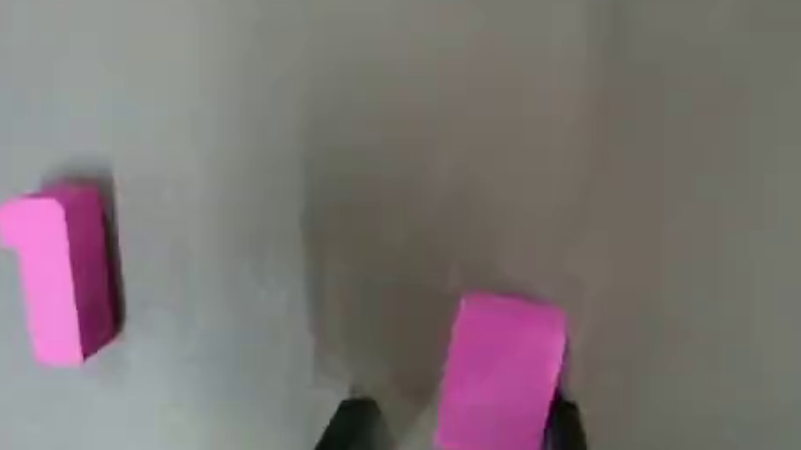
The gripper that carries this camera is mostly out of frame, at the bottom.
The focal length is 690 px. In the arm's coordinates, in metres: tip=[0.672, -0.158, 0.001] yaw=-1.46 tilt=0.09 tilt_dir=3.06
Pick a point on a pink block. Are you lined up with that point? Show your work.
Pink block: at (498, 378)
Going straight down, the gripper lands at: (461, 434)
Offset right in the picture: about 0.008 m
Offset up in the picture: about 0.019 m
Picture right, in the arm's axes = (cos(yaw), sin(yaw)) = (cos(-1.46), sin(-1.46)) = (0.111, -0.994)
Picture up, in the arm's axes = (-sin(yaw), cos(yaw)) = (0.994, 0.111)
Move = offset right * picture right + offset up * picture up = 0.008 * (0.111, -0.994) + 0.019 * (0.994, 0.111) = (0.020, -0.006) m
Goal = tip + move = (0.672, -0.158) + (0.020, -0.006) = (0.692, -0.164) m
Distance to move = sqrt(0.020^2 + (-0.006)^2) = 0.021 m
Lined up (within 0.02 m)? 0.021 >= 0.02, so no
